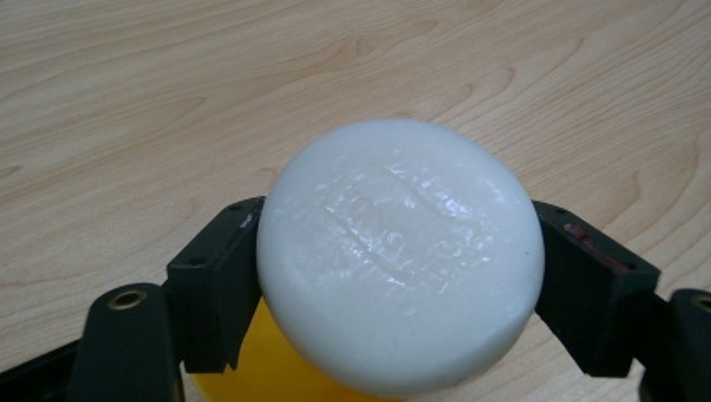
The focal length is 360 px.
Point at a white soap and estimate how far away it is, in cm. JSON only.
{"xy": [401, 240], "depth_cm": 7.4}
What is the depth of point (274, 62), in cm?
22.5
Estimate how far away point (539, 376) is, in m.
0.160
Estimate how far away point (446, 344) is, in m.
0.068
